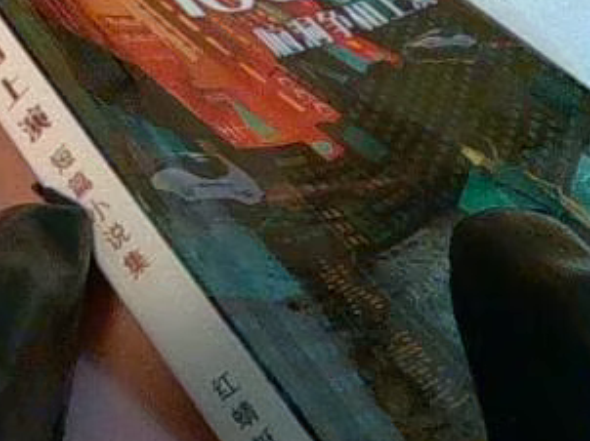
(1) Distance between the point at [575, 98] and the point at [297, 170] please
(in cm)
Solution: 9.1 centimeters
(2) Is the point at [473, 61] further away from the camera than the point at [159, 116]?
Solution: yes
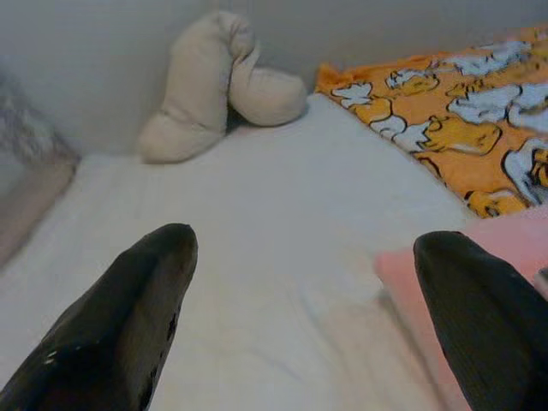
(3) Distance between the point at [390, 98] and the point at [150, 157] please
(in cm)
Solution: 61.6 centimeters
(4) Is the point at [420, 57] further away from the camera than the point at [501, 153]?
Solution: yes
